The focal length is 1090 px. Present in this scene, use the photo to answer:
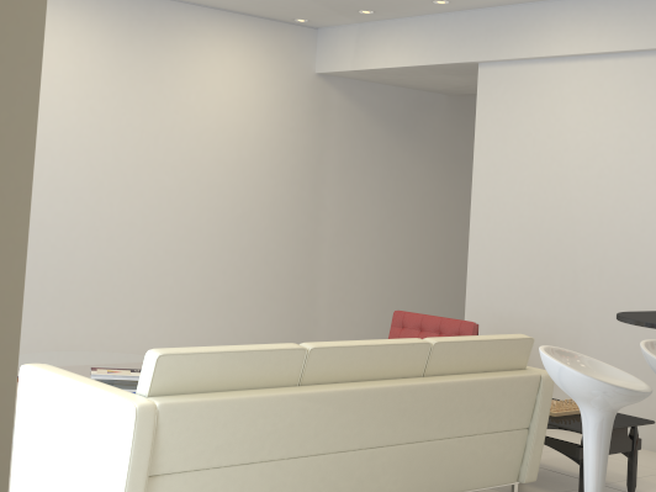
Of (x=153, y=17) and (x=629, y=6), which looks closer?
(x=629, y=6)

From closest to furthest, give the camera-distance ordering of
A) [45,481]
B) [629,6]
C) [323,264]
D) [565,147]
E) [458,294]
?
[45,481] → [629,6] → [565,147] → [323,264] → [458,294]

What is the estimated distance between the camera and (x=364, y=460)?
507cm

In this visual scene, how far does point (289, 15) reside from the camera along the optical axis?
9.63 m

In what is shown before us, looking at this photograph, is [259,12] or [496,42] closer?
[496,42]

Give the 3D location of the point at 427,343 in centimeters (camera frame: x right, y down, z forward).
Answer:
(47, 46, 528)

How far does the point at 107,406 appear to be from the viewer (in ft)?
14.1

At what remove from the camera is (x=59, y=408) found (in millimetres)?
4584

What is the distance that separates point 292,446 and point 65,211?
4486mm

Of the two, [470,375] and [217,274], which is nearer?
[470,375]

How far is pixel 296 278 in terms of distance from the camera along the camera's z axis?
10.3 m

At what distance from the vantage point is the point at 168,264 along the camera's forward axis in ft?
30.6

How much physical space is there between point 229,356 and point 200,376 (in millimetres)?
148

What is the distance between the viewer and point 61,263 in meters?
8.65

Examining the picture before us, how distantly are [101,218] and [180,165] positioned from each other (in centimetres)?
88

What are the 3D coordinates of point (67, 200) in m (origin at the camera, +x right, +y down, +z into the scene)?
(-2.08, -0.36, 8.64)

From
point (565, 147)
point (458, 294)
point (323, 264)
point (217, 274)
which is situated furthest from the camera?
point (458, 294)

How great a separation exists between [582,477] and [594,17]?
3.49 m

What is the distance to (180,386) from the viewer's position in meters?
4.39

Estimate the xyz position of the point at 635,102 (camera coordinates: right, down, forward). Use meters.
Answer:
(2.19, -1.02, 7.84)

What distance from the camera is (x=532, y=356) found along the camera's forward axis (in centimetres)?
849

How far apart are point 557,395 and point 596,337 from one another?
1.83 feet

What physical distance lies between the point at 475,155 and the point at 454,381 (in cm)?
388
